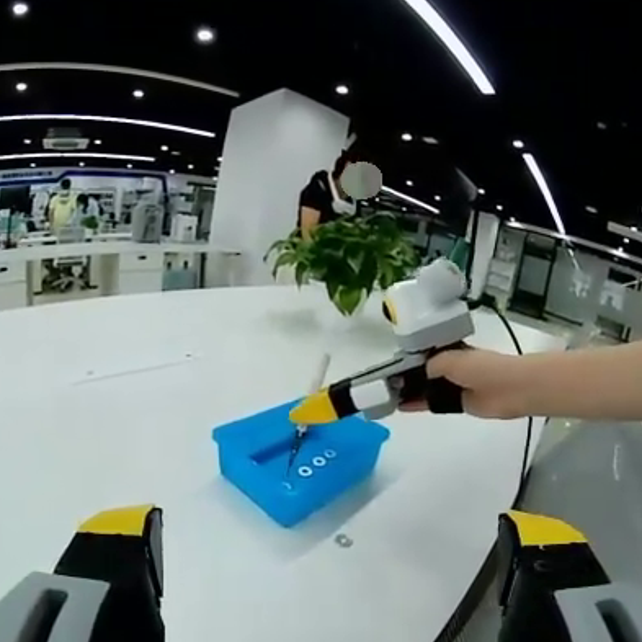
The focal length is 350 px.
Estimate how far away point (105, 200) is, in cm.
428.2
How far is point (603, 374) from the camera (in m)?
0.203
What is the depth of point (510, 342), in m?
1.196
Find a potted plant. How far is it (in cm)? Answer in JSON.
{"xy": [356, 257], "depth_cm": 80.5}
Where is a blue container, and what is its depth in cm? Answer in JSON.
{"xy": [324, 479], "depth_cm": 30.6}
